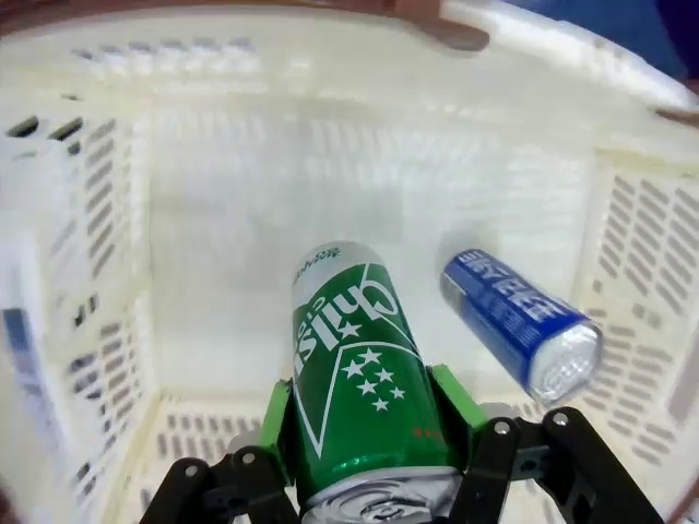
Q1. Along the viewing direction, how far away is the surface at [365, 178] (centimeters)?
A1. Around 26.3 centimetres.

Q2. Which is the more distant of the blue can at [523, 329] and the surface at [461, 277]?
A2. The surface at [461, 277].

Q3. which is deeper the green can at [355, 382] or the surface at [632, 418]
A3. My answer is the surface at [632, 418].

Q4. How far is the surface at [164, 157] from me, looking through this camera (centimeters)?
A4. About 23.4 centimetres.

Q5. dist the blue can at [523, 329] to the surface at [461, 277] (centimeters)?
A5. That's roughly 7.7 centimetres.

